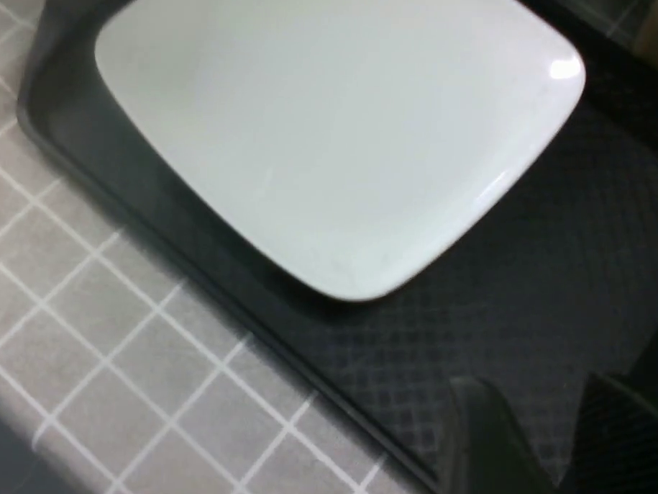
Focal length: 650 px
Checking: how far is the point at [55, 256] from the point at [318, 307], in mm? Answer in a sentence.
Measured point to point, the point at [55, 256] and the point at [318, 307] are 152 millimeters apart.
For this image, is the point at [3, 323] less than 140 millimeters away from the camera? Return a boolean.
False
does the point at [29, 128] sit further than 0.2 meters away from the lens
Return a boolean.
True
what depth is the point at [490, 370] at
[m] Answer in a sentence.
In this image, the depth of the point at [490, 370] is roughly 0.368 meters.
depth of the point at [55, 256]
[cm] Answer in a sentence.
The point at [55, 256] is at a depth of 36.5 centimeters.
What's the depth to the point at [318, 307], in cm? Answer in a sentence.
Along the camera's viewing axis, the point at [318, 307] is 36.9 centimeters out.
